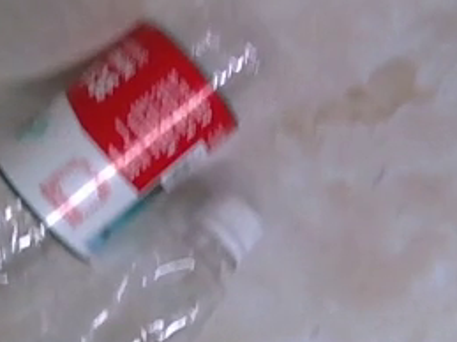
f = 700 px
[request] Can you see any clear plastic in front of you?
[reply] Yes, there is clear plastic in view.
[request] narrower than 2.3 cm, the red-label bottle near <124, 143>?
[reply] no
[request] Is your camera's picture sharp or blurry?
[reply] The picture is blurry.
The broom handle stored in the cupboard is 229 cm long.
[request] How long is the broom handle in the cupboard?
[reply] 229 cm.
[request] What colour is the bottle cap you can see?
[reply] White.
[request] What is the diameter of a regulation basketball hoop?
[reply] 18 inches (about 46 cm).
